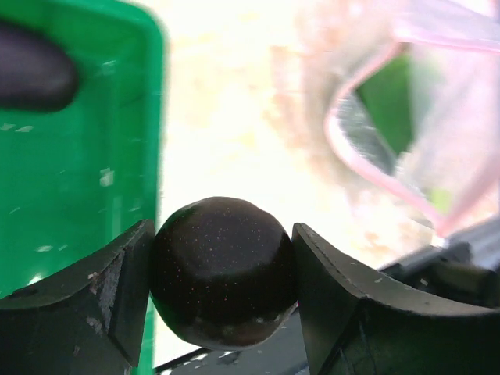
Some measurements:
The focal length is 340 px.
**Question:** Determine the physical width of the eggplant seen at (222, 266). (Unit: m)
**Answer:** About 0.055 meters across.

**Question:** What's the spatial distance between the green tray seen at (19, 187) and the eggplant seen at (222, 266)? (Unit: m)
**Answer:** Close to 0.162 meters.

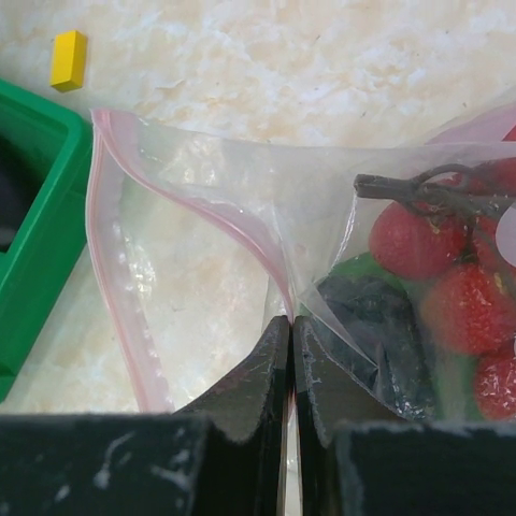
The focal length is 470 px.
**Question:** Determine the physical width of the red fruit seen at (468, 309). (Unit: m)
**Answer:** About 0.033 meters across.

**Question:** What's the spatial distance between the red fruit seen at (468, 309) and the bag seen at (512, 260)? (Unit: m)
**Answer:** Close to 0.025 meters.

